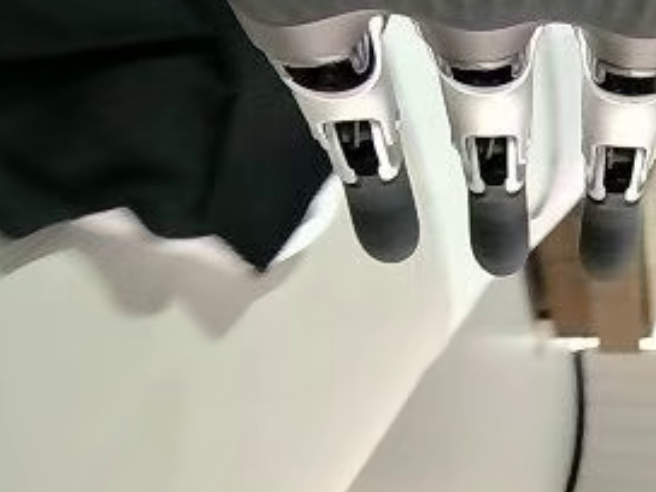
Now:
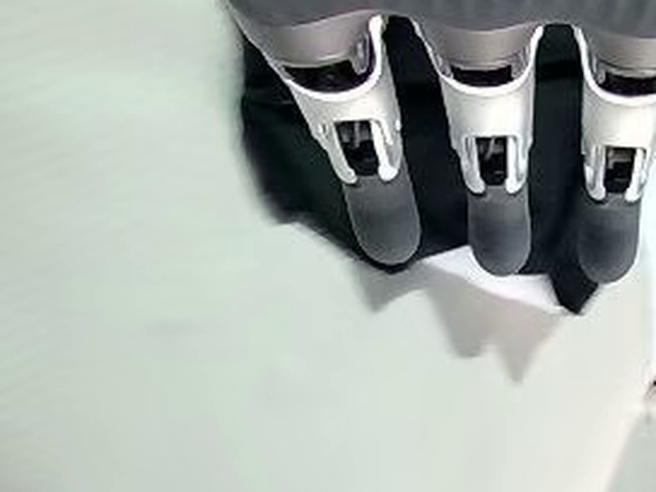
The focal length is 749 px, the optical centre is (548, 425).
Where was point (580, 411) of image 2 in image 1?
[331, 363]
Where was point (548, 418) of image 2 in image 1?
[282, 372]
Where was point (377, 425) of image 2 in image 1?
[29, 387]
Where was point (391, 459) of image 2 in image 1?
[53, 419]
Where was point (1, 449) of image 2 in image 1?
out of view
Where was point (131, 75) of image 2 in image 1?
out of view
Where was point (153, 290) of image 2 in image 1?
out of view
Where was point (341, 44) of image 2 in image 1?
on the gripper
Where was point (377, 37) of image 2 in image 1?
on the gripper
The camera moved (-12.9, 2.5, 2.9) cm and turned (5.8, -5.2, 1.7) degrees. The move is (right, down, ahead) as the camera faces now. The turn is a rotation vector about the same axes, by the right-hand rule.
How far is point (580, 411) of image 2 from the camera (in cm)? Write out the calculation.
In image 1: (331, 363)
Lens distortion: small
Corrected for the turn = (331, 363) rotated by (-5.8, 5.2, -1.7) degrees = (403, 445)
Disparity in x = 403 - 580 = -177 px
Pixels from centre = 403 - 548 = -145 px
Depth = (focal length × move right - pixels from centre × move ahead) / disparity = (749 × (-12.9) - (-145) × 2.9) / (-177) = (-9662.1 - (-420.5)) / (-177) = -9241.6 / (-177) = 52.2 cm
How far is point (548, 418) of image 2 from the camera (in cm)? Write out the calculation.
In image 1: (282, 372)
Lens distortion: small
Corrected for the turn = (282, 372) rotated by (-5.8, 5.2, -1.7) degrees = (356, 455)
Disparity in x = 356 - 548 = -192 px
Pixels from centre = 356 - 548 = -192 px
Depth = (focal length × move right - pixels from centre × move ahead) / disparity = (749 × (-12.9) - (-192) × 2.9) / (-192) = (-9662.1 - (-556.8)) / (-192) = -9105.3 / (-192) = 47.4 cm
